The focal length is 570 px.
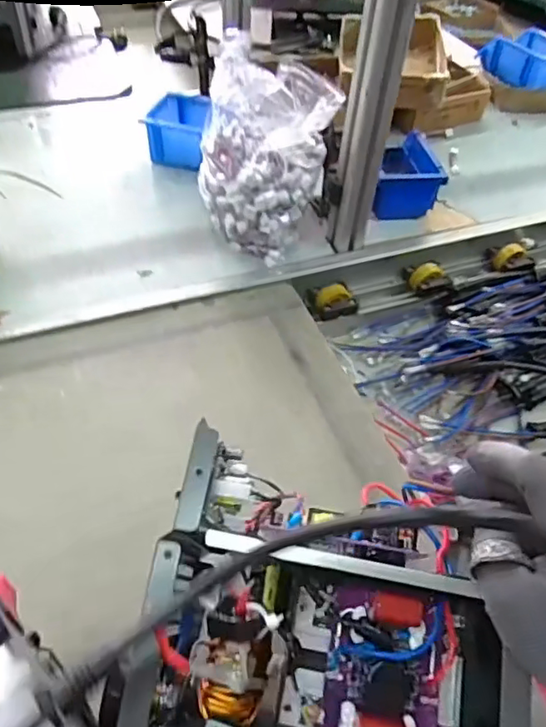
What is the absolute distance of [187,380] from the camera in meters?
0.629

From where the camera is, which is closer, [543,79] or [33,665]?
[33,665]

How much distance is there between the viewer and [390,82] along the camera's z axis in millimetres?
609

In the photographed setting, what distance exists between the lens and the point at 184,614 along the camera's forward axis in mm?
340

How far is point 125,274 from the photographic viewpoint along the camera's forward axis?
71.6 centimetres

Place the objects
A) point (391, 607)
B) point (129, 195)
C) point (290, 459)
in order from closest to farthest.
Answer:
1. point (391, 607)
2. point (290, 459)
3. point (129, 195)

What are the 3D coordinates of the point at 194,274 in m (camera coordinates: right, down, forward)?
(-0.100, -0.114, 0.732)

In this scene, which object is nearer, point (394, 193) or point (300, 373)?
point (300, 373)

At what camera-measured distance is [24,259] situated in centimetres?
71.1

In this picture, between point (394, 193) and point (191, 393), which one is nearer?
point (191, 393)

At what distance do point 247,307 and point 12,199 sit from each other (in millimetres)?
342

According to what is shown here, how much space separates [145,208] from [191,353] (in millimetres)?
284

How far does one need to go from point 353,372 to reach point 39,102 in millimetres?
760

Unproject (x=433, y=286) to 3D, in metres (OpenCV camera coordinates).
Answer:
(0.221, -0.106, 0.793)

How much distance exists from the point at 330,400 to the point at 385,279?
273 mm

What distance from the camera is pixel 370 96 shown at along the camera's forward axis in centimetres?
61.9

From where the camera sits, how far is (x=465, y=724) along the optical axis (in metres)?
0.320

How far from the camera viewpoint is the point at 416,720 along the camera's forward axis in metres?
0.319

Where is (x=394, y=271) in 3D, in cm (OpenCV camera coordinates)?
(17.8, -13.4, 83.9)

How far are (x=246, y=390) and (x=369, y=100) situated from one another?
342 mm

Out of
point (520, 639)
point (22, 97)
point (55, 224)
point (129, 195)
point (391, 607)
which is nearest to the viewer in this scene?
point (520, 639)

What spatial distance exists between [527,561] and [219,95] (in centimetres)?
63.1

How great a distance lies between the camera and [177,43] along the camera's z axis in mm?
960
